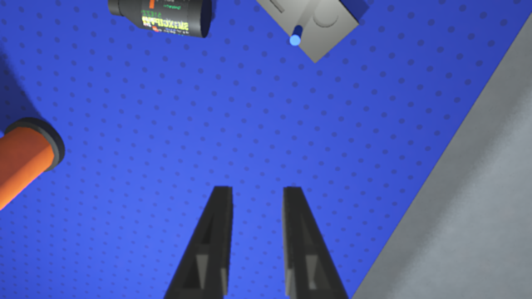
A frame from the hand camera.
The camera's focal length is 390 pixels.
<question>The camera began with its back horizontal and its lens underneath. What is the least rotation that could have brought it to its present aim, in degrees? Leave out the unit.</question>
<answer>30</answer>
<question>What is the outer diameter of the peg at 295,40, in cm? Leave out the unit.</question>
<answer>1.1</answer>
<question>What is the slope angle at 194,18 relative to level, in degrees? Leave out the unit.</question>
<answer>0</answer>
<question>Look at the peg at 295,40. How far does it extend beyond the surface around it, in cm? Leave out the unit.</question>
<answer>5.6</answer>
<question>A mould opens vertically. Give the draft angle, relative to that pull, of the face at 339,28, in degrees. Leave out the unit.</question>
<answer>90</answer>
